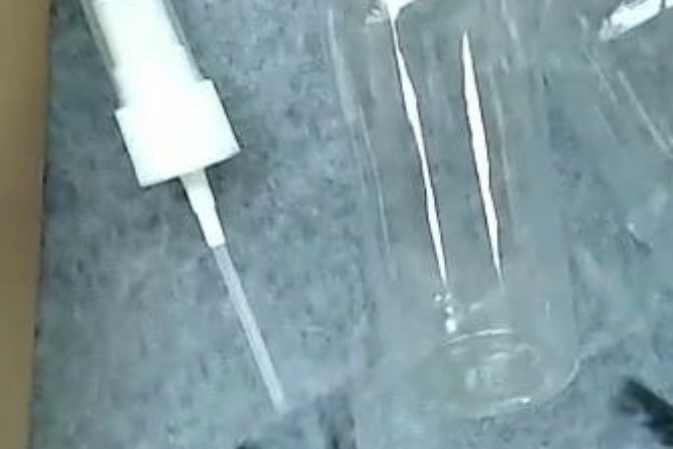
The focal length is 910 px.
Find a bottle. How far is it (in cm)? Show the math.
Location: (431, 11)
Endpoints: (349, 132), (539, 105)
Span in the image = √((539 − 349)² + (132 − 105)²) = 192 px
Physical span ≈ 4.3 cm
Distance from the camera = focal length × physical span ÷ span in the image = 910 × 4.3 ÷ 192 = 20.4 cm
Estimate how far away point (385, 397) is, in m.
0.226
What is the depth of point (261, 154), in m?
0.208
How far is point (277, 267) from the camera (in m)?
0.217
